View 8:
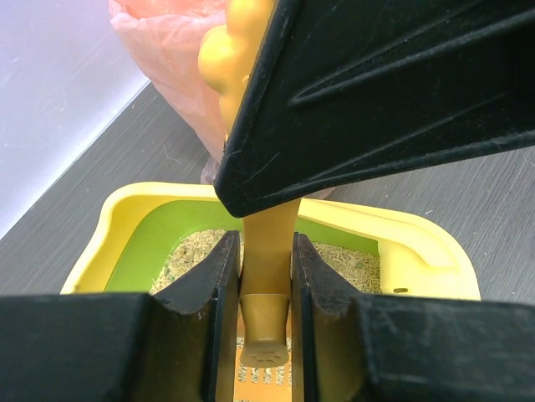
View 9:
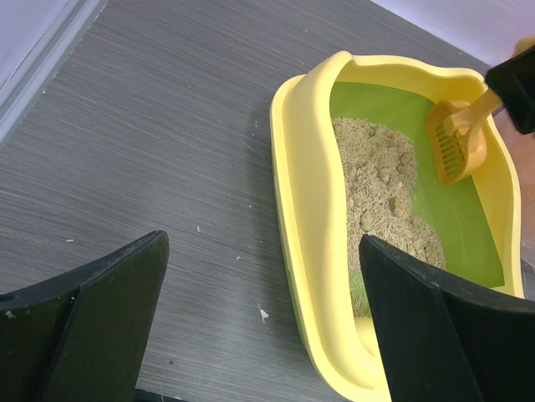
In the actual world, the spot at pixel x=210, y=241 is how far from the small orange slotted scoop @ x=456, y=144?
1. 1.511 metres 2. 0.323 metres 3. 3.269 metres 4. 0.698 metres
2. 0.323 metres
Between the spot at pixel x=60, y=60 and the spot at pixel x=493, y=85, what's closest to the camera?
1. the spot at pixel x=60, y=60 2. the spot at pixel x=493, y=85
2. the spot at pixel x=493, y=85
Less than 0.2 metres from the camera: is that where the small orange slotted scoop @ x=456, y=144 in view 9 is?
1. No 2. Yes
1. No
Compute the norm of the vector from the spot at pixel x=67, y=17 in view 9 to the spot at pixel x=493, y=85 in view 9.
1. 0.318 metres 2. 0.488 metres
2. 0.488 metres
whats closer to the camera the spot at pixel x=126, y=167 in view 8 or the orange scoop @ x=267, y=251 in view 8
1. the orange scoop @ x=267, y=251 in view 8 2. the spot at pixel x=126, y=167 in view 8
1. the orange scoop @ x=267, y=251 in view 8
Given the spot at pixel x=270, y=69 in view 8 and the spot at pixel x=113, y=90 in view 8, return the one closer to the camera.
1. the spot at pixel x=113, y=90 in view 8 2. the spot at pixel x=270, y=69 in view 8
2. the spot at pixel x=270, y=69 in view 8
